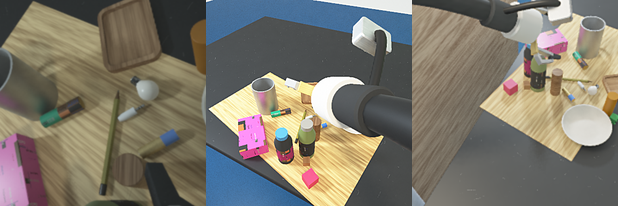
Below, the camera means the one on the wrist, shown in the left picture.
Question: Which is nearer in depth, the battery seen at <158, 144> or the cylinder seen at <130, 170>?
1: the cylinder 2: the battery
Answer: 1

Question: please estimate depth for the pencil seen at <110, 146>
1: 700mm 2: 342mm 3: 1432mm 4: 167mm
Answer: 2

Question: So how far away from us is the surface at <41, 170> in this picture?
1: 660mm 2: 379mm
Answer: 2

Question: Who is nearer to the camera, the surface at <39, 15> or the surface at <152, 127>?
1: the surface at <152, 127> 2: the surface at <39, 15>
Answer: 1

